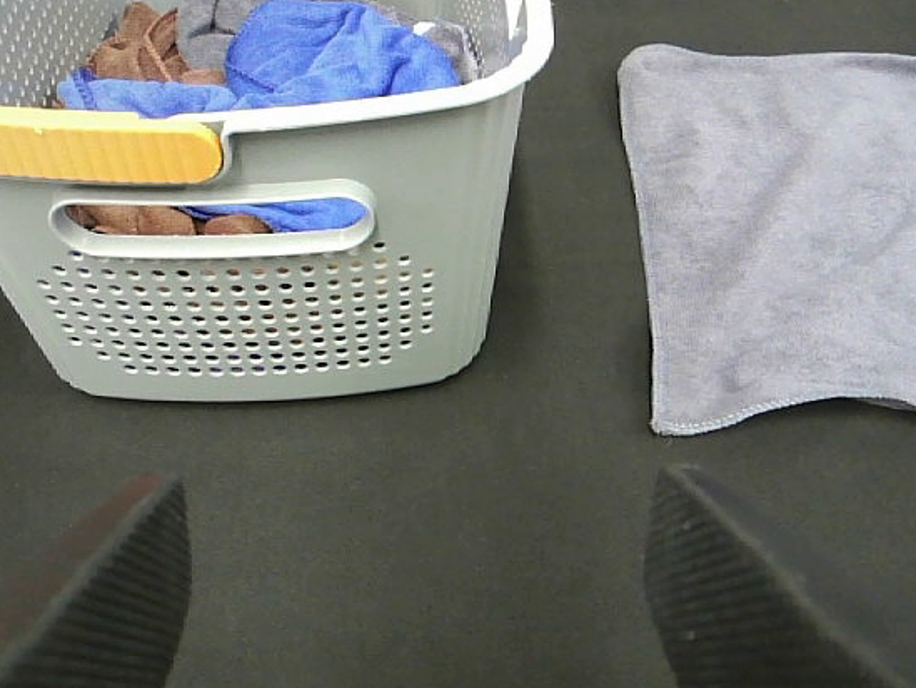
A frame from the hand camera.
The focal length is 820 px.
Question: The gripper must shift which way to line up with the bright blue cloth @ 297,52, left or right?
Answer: Left

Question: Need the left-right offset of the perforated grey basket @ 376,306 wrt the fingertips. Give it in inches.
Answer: Left by 0.6 in

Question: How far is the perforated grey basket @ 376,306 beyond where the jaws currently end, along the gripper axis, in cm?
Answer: Approx. 24.2 cm

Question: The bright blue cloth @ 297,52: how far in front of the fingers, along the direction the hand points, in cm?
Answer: Approx. 41.9 cm

